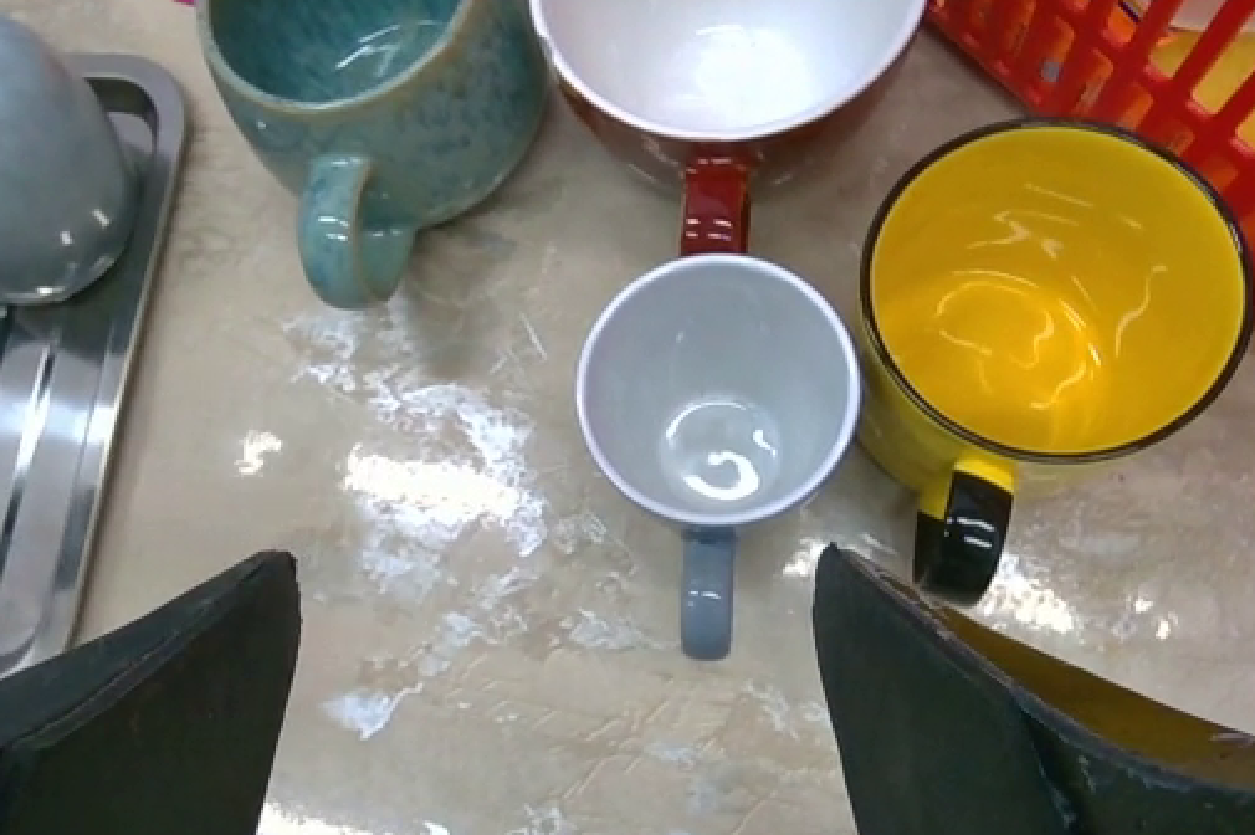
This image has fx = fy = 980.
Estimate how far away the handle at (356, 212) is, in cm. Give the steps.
Real span ≈ 4.4 cm
Edges: (356, 157), (356, 306)
Span in the image = 306 - 157 = 149 px
Depth = focal length * real span / span in the image = 980 * 4.4 / 149 = 28.9 cm
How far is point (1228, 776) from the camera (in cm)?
6.3
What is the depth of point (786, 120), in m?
0.250
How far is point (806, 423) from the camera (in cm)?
27.3
